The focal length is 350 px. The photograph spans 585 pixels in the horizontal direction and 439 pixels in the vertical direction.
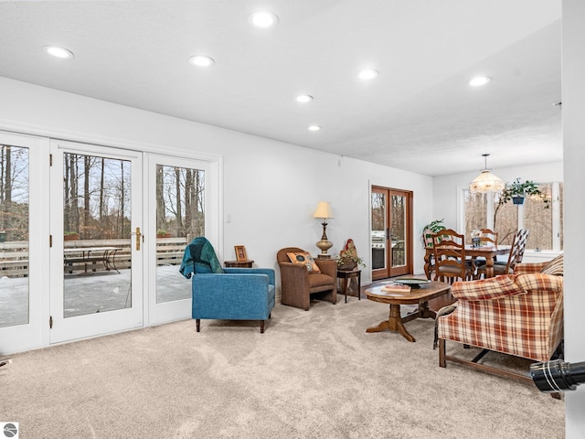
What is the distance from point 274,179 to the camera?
511 centimetres

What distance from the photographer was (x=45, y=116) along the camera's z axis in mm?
3203

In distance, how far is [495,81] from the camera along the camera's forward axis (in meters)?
3.10

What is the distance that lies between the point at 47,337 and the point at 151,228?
54.2 inches

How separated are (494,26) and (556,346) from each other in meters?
2.12

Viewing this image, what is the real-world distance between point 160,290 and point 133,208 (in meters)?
0.97

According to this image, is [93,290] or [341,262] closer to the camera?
[93,290]

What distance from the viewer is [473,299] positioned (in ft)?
7.91

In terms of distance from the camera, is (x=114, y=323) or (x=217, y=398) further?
(x=114, y=323)

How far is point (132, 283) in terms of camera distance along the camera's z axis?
3.79 metres

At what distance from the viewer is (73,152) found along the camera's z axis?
135 inches

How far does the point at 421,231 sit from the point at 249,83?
6171mm

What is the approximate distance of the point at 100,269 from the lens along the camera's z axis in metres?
3.57

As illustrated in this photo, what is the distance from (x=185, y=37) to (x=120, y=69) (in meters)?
0.81

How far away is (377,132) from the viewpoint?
15.6ft

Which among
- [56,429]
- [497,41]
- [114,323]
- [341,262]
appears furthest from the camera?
[341,262]

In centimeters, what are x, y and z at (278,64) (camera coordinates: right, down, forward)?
(-11, -123, 281)

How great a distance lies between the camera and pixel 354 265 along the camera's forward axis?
541 centimetres

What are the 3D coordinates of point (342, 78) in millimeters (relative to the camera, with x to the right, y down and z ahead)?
(430, -1220, 3057)

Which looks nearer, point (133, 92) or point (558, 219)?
point (133, 92)

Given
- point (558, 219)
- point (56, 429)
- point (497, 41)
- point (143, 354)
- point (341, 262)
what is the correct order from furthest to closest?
point (558, 219)
point (341, 262)
point (143, 354)
point (497, 41)
point (56, 429)

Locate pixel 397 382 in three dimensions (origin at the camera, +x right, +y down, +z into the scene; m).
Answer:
(0.72, 1.12, 2.42)

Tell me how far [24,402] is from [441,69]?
12.4 ft
